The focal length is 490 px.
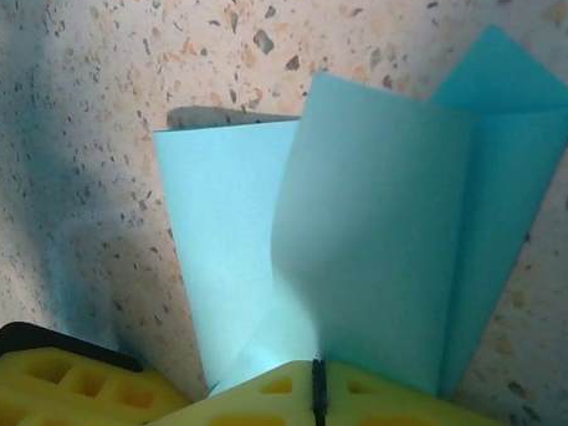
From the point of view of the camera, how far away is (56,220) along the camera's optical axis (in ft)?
0.539

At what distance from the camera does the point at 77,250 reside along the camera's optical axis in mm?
159

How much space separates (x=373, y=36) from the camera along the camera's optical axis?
2.76 inches

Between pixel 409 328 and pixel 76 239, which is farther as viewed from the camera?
pixel 76 239

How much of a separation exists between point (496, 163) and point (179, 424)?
55mm

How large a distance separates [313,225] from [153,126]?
0.051 metres

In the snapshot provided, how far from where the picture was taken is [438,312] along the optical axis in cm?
7.1

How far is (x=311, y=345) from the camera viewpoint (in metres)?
0.092

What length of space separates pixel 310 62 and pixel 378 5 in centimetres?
1.5

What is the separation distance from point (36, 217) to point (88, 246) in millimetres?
37

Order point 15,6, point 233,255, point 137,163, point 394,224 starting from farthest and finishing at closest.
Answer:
point 15,6 → point 137,163 → point 233,255 → point 394,224

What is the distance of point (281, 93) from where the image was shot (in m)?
0.085

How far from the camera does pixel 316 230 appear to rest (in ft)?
0.273

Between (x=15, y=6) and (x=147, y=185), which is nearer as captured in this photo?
(x=147, y=185)

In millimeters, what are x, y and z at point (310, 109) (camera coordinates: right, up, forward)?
(4, 17, 80)

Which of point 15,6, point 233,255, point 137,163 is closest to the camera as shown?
point 233,255

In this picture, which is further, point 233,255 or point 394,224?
point 233,255

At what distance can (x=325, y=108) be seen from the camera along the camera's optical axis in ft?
0.255

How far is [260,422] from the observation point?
2.82 inches

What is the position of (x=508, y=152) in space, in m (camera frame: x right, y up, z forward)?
(0.029, 0.008, 0.060)

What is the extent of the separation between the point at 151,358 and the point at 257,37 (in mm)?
99

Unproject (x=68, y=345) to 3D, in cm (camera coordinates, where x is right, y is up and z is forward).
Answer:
(-6.0, -3.7, 14.0)

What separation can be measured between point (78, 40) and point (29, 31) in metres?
0.029
